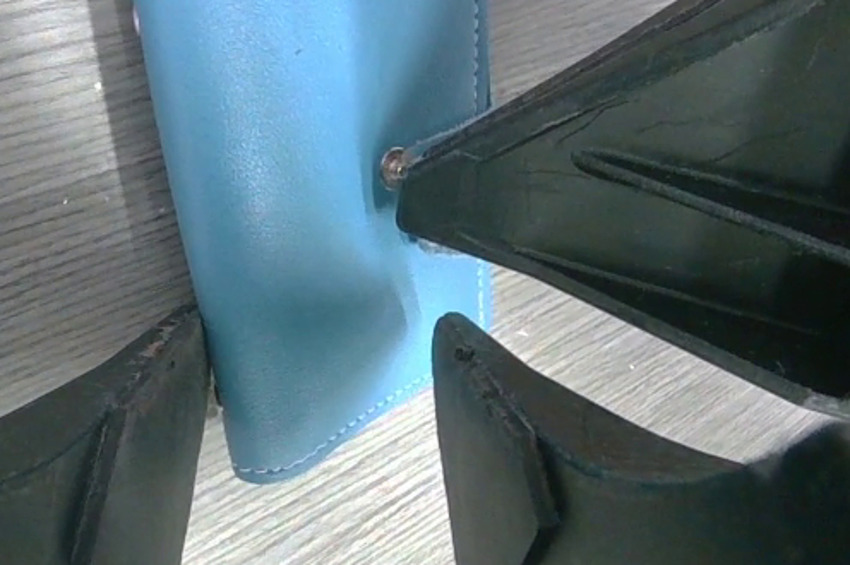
Quick question: if the gripper goes left, does it move away from the metal snap at (393, 165)? Reply YES or NO.
YES
Where the metal snap at (393, 165) currently is, that's where the teal-blue card holder at (305, 117) should go; what's the move in the camera's left/right, up/down and forward/back directions?
17 mm right, 7 mm down, 11 mm forward
